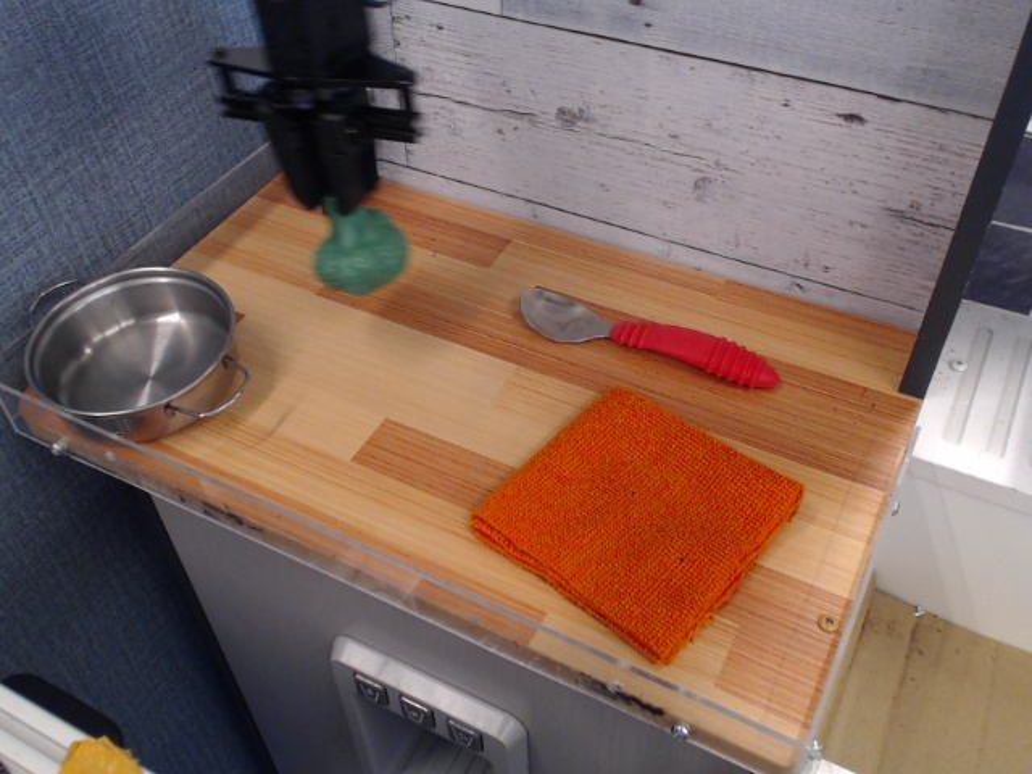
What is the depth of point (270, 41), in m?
0.412
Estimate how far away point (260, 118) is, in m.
0.438
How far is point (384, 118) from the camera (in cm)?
42.4
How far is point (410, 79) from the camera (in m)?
0.409
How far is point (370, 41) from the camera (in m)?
0.443
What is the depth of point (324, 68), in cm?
41.4
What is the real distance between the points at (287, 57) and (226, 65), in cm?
3.8
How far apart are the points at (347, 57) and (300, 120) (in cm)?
3.6
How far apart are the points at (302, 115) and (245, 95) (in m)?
0.032
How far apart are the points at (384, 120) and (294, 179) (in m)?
0.059
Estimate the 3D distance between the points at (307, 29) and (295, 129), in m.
0.054
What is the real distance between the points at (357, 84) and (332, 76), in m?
0.012
